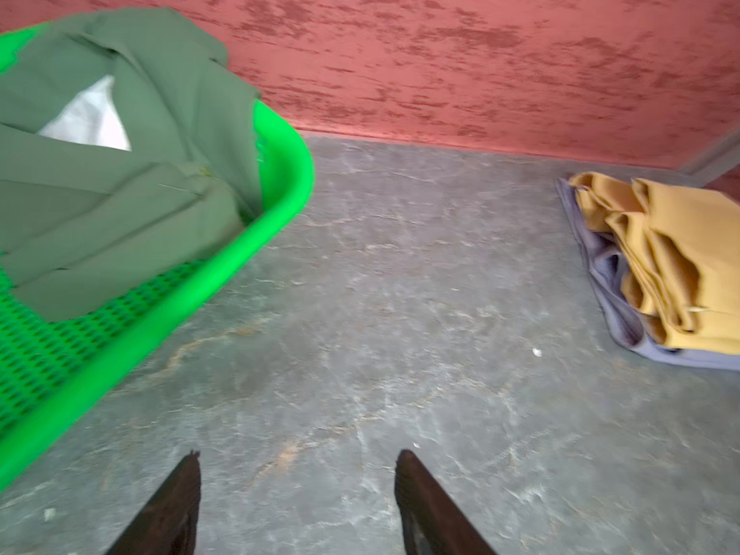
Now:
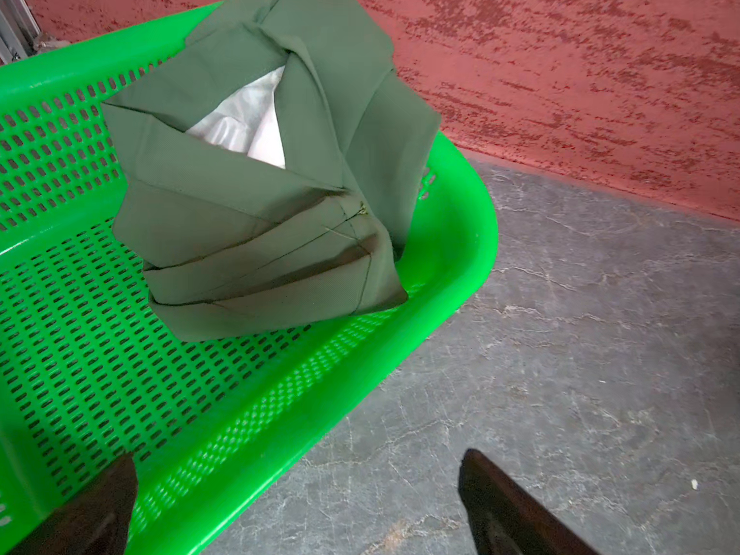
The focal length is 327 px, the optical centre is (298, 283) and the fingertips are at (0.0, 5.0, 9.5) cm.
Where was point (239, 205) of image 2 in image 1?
[86, 185]
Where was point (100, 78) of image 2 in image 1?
out of view
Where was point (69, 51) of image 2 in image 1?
out of view
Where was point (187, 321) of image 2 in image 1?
[45, 292]
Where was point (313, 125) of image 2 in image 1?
[149, 112]
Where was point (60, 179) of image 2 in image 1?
out of view
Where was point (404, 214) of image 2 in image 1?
[250, 177]
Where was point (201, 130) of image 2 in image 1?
[47, 130]
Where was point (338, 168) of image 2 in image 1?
[181, 146]
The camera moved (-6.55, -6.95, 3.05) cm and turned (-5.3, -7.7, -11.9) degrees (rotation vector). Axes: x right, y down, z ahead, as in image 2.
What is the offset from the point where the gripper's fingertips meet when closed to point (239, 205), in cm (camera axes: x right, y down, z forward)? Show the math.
Same point in image 1: (86, 185)
Lens distortion: small
Without the rotation = (86, 185) rotated by (5.3, 7.7, 11.9) degrees = (163, 123)
Shift in y = 123 − 205 = -82 px
Pixels from centre = 123 − 283 = -160 px
Depth = (focal length × move down − pixels from centre × move ahead) ÷ shift = (327 × (-6.95) − (-160) × 3.05) ÷ (-82) = (-2272.65 − (-488)) ÷ (-82) = -1784.65 ÷ (-82) = 21.8 cm
Right of the camera ≈ -3.9 cm
Down from the camera ≈ -4.8 cm
From the fingertips = (right, down, depth) − fingertips = (-3.9, -4.8, 21.8) − (0.0, 5.0, 9.5) = (-3.9, -9.8, 12.3) cm
Would the fingertips close on that exact spot? no
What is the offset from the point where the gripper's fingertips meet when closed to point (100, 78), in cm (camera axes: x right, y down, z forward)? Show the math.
Same point in image 1: out of view, so can't triangulate
Depth ≈ 21.9 cm
Right of the camera ≈ -13.3 cm
Down from the camera ≈ -12.9 cm
From the fingertips = (right, down, depth) − fingertips = (-13.3, -12.9, 21.9) − (0.0, 5.0, 9.5) = (-13.3, -17.9, 12.4) cm
Would the fingertips close on that exact spot? no
